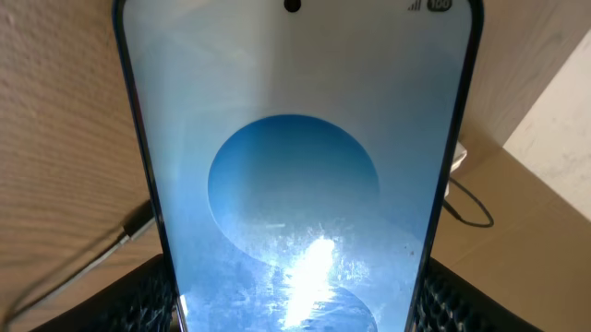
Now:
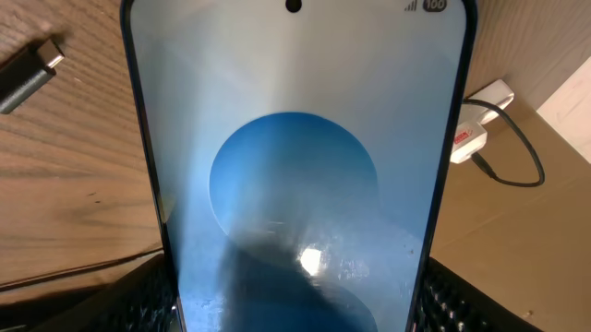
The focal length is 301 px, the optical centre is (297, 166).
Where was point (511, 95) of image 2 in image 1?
[464, 152]
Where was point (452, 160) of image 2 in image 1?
hidden
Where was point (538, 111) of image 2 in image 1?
[504, 146]
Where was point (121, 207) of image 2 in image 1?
hidden
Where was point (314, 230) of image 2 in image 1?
moved
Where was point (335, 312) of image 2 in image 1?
moved
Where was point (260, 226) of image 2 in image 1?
moved
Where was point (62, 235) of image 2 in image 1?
hidden
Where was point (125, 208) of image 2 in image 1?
hidden
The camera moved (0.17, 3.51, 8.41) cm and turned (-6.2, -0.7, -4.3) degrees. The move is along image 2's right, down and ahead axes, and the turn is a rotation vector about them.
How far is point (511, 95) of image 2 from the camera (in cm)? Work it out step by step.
Same point in image 1: (464, 152)
Lens distortion: small
Without the rotation = (464, 152) rotated by (6.2, 0.7, 4.3) degrees = (472, 132)
Parallax in x = 472 - 511 = -39 px
Pixels from centre = 472 - 297 = 175 px
Depth = (focal length × move right - pixels from centre × move ahead) / parallax = (301 × 0.17 - 175 × 8.41) / (-39) = (51.17 - 1471.75) / (-39) = -1420.58 / (-39) = 36.4 cm
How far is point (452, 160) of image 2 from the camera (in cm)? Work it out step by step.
Same point in image 1: hidden, so can't triangulate
Depth by eye ≈ 37.8 cm
